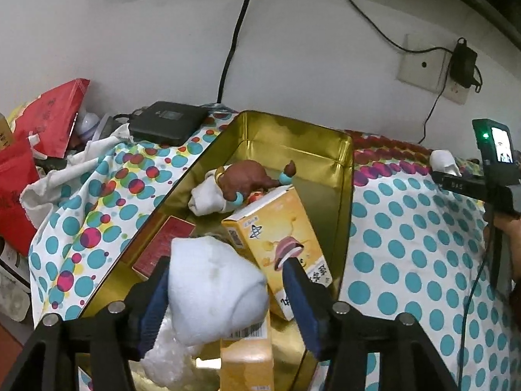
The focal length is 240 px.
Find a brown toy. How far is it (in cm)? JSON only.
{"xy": [244, 177], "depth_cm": 20.2}
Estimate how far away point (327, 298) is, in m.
0.078
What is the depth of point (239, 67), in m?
0.345
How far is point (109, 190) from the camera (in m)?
0.277
